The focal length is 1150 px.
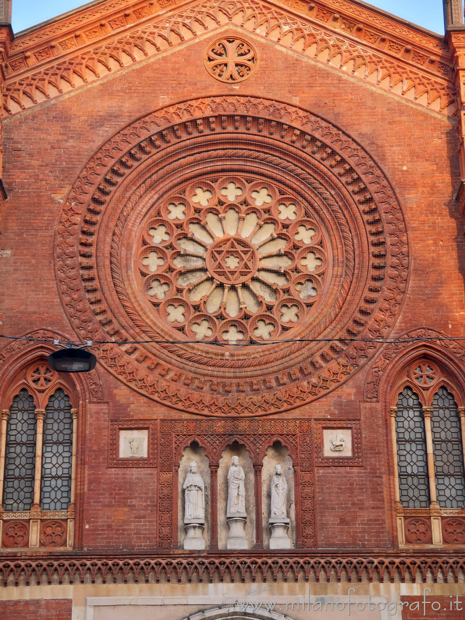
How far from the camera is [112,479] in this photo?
20.7m

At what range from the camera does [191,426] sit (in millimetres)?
21250

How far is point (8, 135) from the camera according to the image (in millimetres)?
23141

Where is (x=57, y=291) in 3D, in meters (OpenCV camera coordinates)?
(-3.36, -0.35, 21.97)

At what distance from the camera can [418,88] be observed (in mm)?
23922

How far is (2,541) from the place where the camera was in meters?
20.5

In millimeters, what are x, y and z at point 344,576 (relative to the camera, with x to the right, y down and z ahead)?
(1960, 4684, 20141)

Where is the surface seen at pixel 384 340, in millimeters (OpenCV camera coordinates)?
(2915, 580, 21938)

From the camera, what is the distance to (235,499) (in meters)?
20.7

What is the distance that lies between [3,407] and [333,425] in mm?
6155

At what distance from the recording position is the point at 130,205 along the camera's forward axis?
23156mm

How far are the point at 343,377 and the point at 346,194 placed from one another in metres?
3.92

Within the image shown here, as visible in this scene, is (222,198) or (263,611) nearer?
(263,611)

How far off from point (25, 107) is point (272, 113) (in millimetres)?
5055

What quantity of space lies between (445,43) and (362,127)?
8.51ft

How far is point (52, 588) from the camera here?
19922mm

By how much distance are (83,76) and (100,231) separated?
3478 millimetres

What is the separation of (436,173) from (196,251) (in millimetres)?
5116

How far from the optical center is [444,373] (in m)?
22.0
